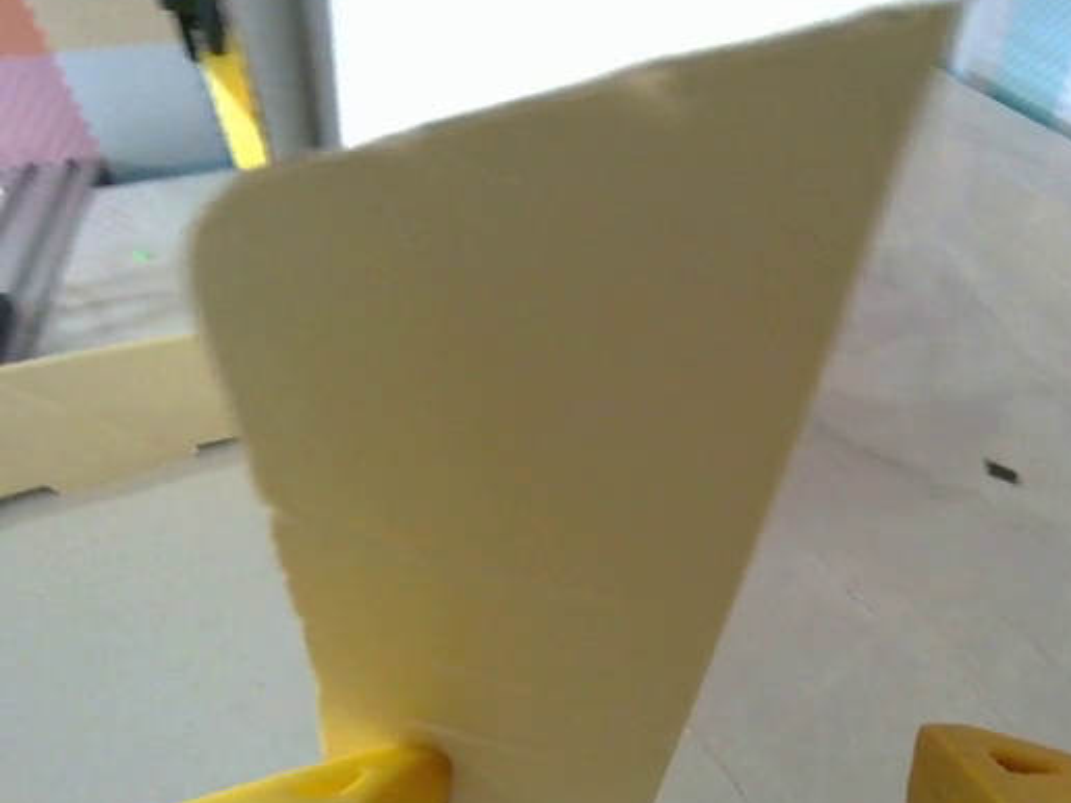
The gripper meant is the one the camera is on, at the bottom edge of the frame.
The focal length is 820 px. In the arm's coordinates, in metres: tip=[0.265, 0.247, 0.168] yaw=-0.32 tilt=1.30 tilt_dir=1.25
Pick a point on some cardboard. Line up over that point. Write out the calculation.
Cardboard: at (519, 337)
Spot straight below the gripper: (667, 777)
Offset right in the picture ~ -0.013 m
Offset up in the picture ~ 0.008 m
Picture right, in the arm's axes = (cos(yaw), sin(yaw)) = (cos(-0.32), sin(-0.32)) = (0.949, -0.315)
Picture up, in the arm's axes = (-sin(yaw), cos(yaw)) = (0.315, 0.949)
Move = offset right * picture right + offset up * picture up = -0.013 * (0.949, -0.315) + 0.008 * (0.315, 0.949) = (-0.010, 0.012) m
Goal = tip + move = (0.265, 0.247) + (-0.010, 0.012) = (0.255, 0.259) m
Distance to move = sqrt((-0.010)**2 + 0.012**2) = 0.016 m
Lined up already (within 0.02 m)? 0.016 < 0.02, so yes
